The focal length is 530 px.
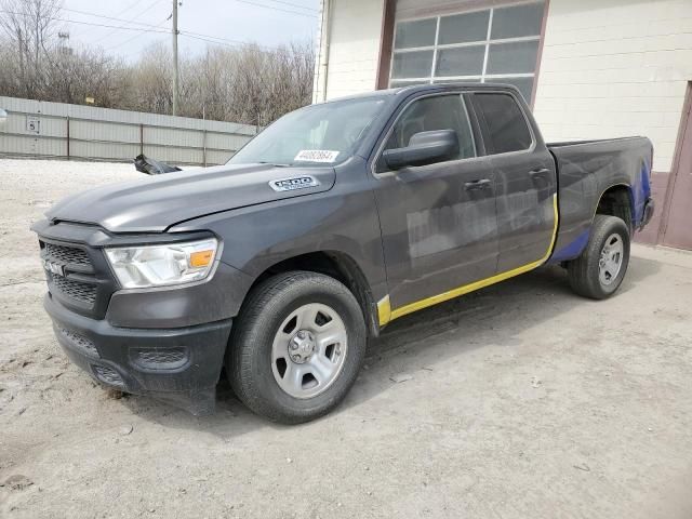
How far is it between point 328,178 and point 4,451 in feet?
7.24

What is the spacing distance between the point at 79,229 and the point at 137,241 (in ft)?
1.47

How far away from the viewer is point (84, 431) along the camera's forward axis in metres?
2.91

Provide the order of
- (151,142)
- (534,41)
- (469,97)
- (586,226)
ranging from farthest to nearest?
1. (151,142)
2. (534,41)
3. (586,226)
4. (469,97)

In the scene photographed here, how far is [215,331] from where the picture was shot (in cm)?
265

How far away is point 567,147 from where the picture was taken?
4.71 metres

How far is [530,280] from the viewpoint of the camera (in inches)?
237

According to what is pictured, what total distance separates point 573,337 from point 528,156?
1534 mm

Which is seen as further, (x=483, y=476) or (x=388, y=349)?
(x=388, y=349)

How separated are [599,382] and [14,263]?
6031 millimetres

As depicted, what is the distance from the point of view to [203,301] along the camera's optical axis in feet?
8.50

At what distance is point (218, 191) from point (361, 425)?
1524 millimetres

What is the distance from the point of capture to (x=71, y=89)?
3531 cm

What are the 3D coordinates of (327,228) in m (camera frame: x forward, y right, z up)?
(3.00, -0.11, 0.17)

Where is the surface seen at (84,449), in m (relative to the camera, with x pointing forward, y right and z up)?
(2.75, -1.34, -0.98)

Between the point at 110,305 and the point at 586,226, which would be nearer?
the point at 110,305

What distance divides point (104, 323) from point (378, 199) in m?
1.67

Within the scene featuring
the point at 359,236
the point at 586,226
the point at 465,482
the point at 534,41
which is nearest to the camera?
the point at 465,482

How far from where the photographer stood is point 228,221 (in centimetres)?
268

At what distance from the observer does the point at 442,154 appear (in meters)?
3.24

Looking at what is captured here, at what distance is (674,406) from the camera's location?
331 centimetres

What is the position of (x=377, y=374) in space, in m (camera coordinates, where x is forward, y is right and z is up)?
(3.69, 0.22, -0.79)

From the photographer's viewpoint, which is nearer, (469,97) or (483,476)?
(483,476)
